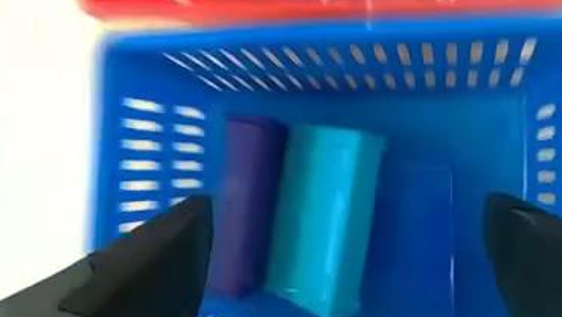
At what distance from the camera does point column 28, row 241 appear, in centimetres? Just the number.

24.0

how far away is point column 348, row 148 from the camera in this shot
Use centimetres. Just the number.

16.4

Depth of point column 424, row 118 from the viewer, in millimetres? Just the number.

179

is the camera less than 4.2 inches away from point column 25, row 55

No.

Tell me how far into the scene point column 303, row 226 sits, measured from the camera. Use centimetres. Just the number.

17.1

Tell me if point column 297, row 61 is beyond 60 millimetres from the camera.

Yes.

